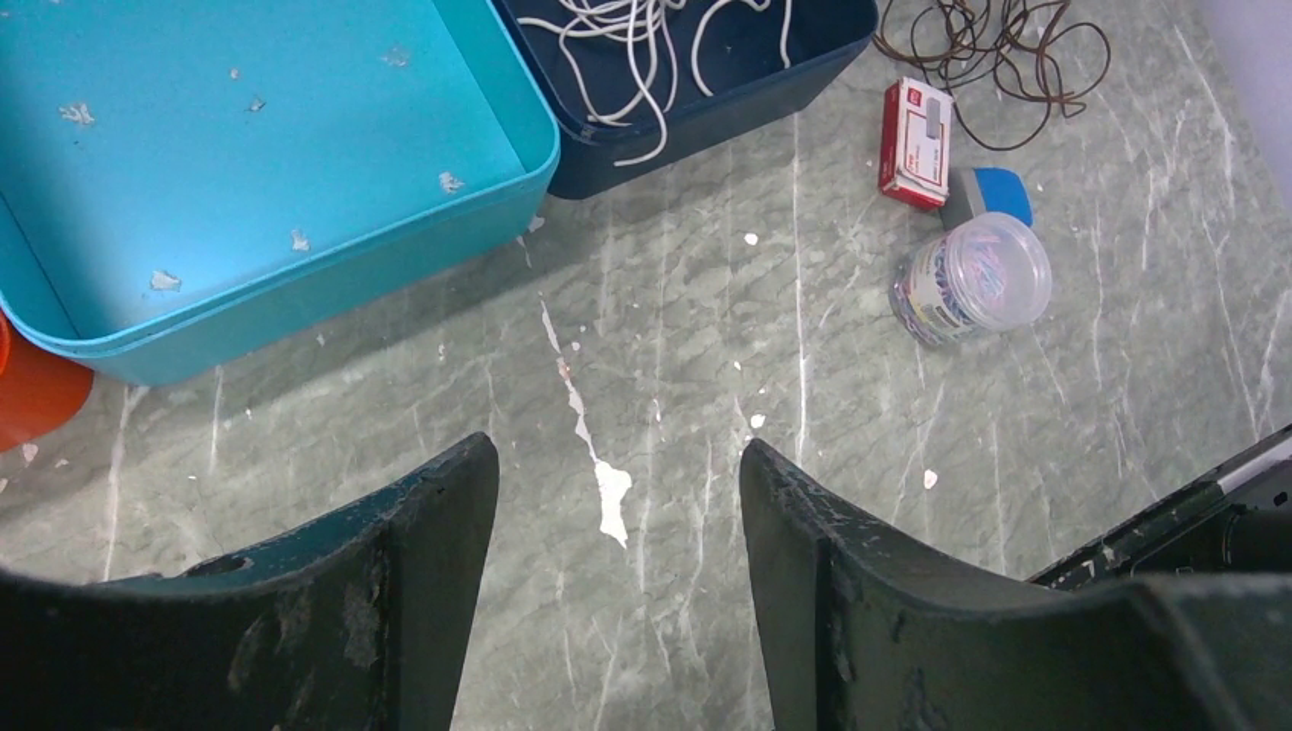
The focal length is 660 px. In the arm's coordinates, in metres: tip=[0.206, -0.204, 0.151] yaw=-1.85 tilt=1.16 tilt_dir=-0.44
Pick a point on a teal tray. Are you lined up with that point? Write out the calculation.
Teal tray: at (271, 156)
Going straight down, the gripper lands at: (511, 485)
Error right in the picture ≈ -0.107 m
Error up in the picture ≈ 0.131 m
Picture right, in the arm's axes = (cos(yaw), sin(yaw)) = (cos(-1.85), sin(-1.85)) = (-0.276, -0.961)
Picture up, in the arm's axes = (-sin(yaw), cos(yaw)) = (0.961, -0.276)
Move = error right × picture right + error up × picture up = -0.107 × (-0.276, -0.961) + 0.131 × (0.961, -0.276) = (0.155, 0.067) m
Target = tip + move = (0.206, -0.204) + (0.155, 0.067) = (0.361, -0.137) m
Length of the move = √(0.155² + 0.067²) = 0.169 m
Lined up (within 0.02 m)? 0.169 ≥ 0.02, so no
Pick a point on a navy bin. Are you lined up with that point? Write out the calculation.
Navy bin: at (765, 90)
Going straight down, the gripper lands at: (511, 485)
Error right in the picture ≈ 0.096 m
Error up in the picture ≈ 0.178 m
Picture right, in the arm's axes = (cos(yaw), sin(yaw)) = (cos(-1.85), sin(-1.85)) = (-0.276, -0.961)
Picture up, in the arm's axes = (-sin(yaw), cos(yaw)) = (0.961, -0.276)
Move = error right × picture right + error up × picture up = 0.096 × (-0.276, -0.961) + 0.178 × (0.961, -0.276) = (0.145, -0.141) m
Target = tip + move = (0.206, -0.204) + (0.145, -0.141) = (0.351, -0.345) m
Length of the move = √(0.145² + (-0.141)²) = 0.202 m
Lined up (within 0.02 m)? 0.202 ≥ 0.02, so no
